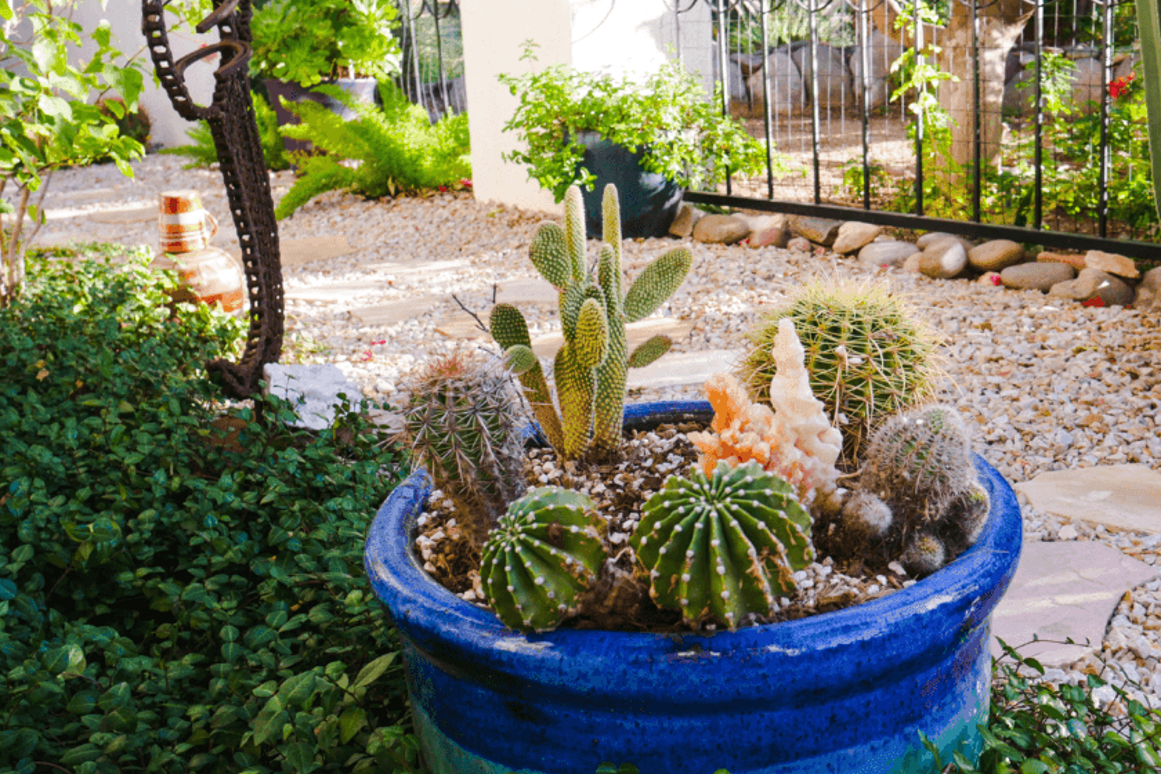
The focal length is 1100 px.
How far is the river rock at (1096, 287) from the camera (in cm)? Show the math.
Edges: (1054, 284), (1131, 303)
Physical size ≈ 30.7 cm
Apparent size = √((1131 − 1054)² + (303 − 284)²) = 79 px
Distance from the camera = focal length × physical size / apparent size = 1100 × 30.7 / 79 = 427.5 cm
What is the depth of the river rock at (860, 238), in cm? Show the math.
Edges: (836, 233), (881, 233)
Physical size ≈ 21.1 cm
Apparent size = 881 − 836 = 45 px
Distance from the camera = focal length × physical size / apparent size = 1100 × 21.1 / 45 = 515.8 cm
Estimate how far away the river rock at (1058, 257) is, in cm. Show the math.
Edges: (1036, 256), (1086, 265)
Physical size ≈ 20.7 cm
Apparent size = √((1086 − 1036)² + (265 − 256)²) = 51 px
Distance from the camera = focal length × physical size / apparent size = 1100 × 20.7 / 51 = 446.5 cm
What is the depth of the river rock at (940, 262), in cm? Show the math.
Edges: (919, 260), (968, 260)
Physical size ≈ 21.3 cm
Apparent size = 968 − 919 = 49 px
Distance from the camera = focal length × physical size / apparent size = 1100 × 21.3 / 49 = 478.2 cm
